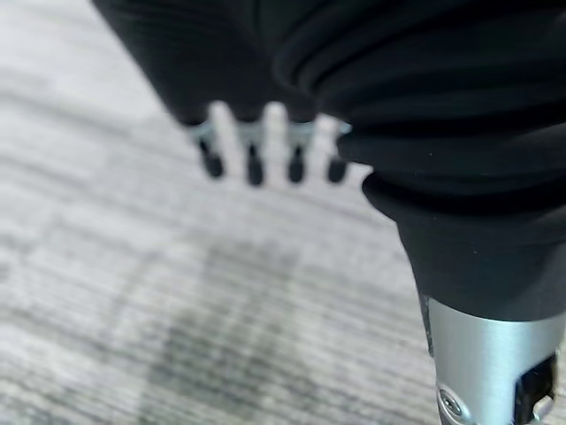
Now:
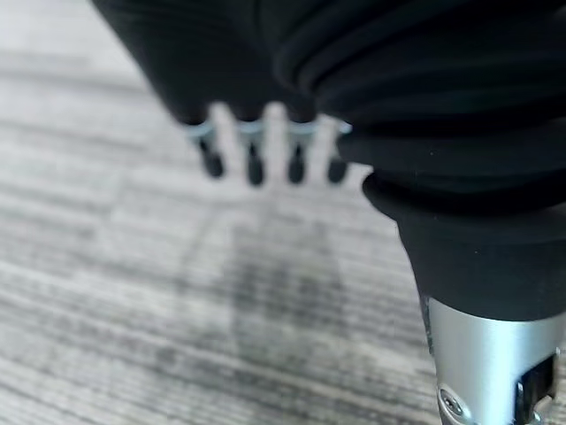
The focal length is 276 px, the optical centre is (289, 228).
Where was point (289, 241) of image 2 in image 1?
[219, 307]
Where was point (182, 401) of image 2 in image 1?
out of view
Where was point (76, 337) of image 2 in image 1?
out of view
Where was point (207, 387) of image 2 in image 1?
out of view
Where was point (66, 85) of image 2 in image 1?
[18, 103]
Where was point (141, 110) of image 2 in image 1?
[93, 144]
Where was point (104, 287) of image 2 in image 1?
[4, 337]
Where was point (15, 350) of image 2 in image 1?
out of view
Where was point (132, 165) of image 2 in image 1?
[68, 201]
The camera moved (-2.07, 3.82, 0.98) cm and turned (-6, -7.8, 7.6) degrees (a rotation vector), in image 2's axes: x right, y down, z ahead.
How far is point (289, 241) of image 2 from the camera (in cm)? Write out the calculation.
Same point in image 1: (219, 307)
Lens distortion: small
Without the rotation = (219, 307) rotated by (6, 7.8, -7.6) degrees = (268, 281)
Parallax in y = 281 - 241 = 40 px
Pixels from centre = 281 - 228 = 53 px
Depth = (focal length · move down - pixels from centre · move ahead) / parallax = (276 · 3.82 - 53 · 0.98) / 40 = (1054.32 - 51.94) / 40 = 1002.38 / 40 = 25.1 cm
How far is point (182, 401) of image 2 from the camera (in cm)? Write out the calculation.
Same point in image 1: out of view, so can't triangulate
Depth ≈ 20.3 cm
